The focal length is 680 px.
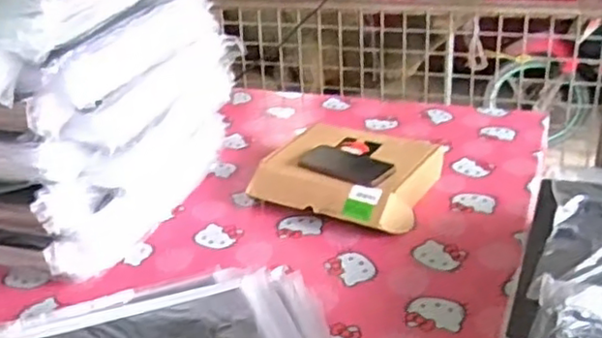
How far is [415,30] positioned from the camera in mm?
1739

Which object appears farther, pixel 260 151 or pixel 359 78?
pixel 359 78

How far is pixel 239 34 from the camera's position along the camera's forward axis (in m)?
1.882

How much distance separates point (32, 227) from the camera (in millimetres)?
1042

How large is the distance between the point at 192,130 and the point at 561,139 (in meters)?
0.963

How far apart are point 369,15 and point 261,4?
0.298 m

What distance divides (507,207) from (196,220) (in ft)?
1.851

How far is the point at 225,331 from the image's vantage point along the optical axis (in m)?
0.799

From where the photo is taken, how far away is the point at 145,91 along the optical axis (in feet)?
3.614

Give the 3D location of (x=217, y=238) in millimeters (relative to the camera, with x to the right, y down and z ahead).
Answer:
(-147, 122, 1187)

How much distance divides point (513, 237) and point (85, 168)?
0.691m

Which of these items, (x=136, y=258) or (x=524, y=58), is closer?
(x=136, y=258)

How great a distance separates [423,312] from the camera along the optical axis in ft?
3.173

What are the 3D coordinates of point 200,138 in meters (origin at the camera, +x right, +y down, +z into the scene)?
(-0.200, -0.060, 1.354)

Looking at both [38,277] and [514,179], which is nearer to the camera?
[38,277]

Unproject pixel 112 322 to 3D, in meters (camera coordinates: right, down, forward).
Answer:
(-0.237, 0.194, 0.852)

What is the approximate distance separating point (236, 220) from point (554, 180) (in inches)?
21.85

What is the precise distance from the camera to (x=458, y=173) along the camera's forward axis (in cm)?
134.0

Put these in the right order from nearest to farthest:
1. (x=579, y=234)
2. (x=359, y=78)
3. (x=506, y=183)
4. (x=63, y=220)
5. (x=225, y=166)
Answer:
(x=579, y=234) → (x=63, y=220) → (x=506, y=183) → (x=225, y=166) → (x=359, y=78)

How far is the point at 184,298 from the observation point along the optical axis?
34.78 inches

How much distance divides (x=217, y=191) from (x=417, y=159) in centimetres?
40.6

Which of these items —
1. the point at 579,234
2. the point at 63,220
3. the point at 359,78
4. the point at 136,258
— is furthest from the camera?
the point at 359,78

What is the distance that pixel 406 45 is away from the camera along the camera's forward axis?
1.776 m
